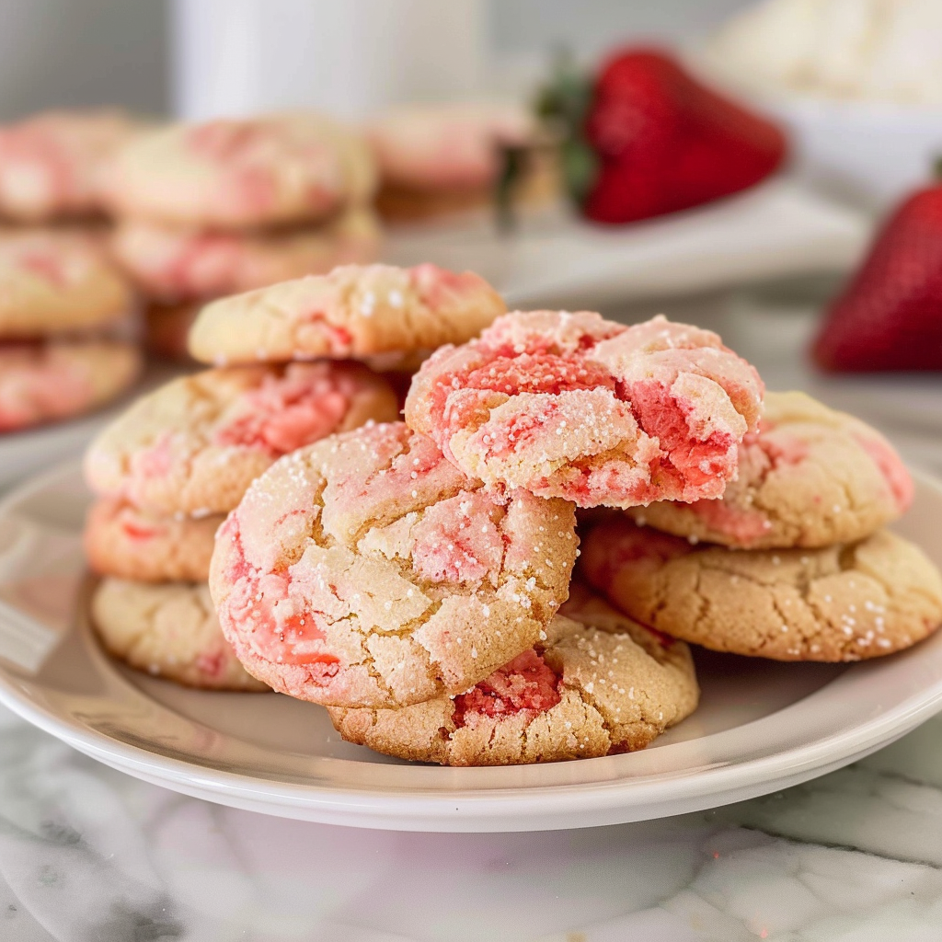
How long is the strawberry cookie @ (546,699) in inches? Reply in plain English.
2.6 inches.
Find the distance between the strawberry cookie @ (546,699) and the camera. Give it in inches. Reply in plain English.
Estimated at 12.8 inches.
